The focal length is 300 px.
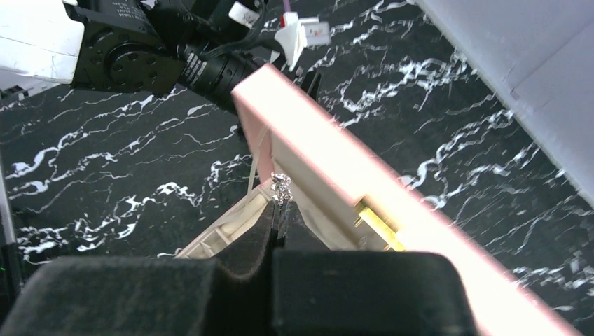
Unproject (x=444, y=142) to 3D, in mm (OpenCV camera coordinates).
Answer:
(211, -41, 434)

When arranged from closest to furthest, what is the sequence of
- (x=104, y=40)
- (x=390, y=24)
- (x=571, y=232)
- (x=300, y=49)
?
(x=104, y=40) < (x=300, y=49) < (x=571, y=232) < (x=390, y=24)

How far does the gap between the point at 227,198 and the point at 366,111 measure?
23.9 centimetres

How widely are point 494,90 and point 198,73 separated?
43.7 cm

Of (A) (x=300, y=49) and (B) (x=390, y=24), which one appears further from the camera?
(B) (x=390, y=24)

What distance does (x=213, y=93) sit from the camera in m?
0.292

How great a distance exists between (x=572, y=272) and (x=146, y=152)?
1.921 ft

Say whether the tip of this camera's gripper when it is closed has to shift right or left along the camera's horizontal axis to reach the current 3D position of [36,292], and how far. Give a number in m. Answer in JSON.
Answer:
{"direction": "left", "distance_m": 0.019}

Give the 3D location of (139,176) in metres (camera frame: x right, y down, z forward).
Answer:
(-0.223, 0.008, 0.427)

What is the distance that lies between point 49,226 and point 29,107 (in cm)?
20.5

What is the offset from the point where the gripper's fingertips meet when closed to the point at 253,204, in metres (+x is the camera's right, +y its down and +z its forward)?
(-0.039, 0.019, 0.179)

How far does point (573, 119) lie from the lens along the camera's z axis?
15.52 inches

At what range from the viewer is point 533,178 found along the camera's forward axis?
0.414 metres

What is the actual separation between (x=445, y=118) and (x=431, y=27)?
172 mm

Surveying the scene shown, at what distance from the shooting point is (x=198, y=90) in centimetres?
28.8

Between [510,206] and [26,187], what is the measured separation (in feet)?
2.195

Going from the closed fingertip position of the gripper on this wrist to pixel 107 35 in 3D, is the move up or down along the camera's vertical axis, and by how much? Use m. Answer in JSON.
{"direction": "up", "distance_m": 0.107}

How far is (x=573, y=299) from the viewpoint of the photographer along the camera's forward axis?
36.2cm

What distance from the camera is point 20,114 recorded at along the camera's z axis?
46.7cm

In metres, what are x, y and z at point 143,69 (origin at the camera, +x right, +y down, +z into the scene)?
(-0.117, -0.077, 0.230)

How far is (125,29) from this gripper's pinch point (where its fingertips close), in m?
0.166

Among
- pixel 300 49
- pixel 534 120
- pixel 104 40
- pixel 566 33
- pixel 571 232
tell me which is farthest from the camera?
pixel 534 120

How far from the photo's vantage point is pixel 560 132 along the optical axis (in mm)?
414

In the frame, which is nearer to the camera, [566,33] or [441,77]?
[566,33]

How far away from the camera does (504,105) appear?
452 millimetres

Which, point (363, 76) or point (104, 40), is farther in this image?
point (363, 76)

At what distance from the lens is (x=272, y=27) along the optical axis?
0.510 m
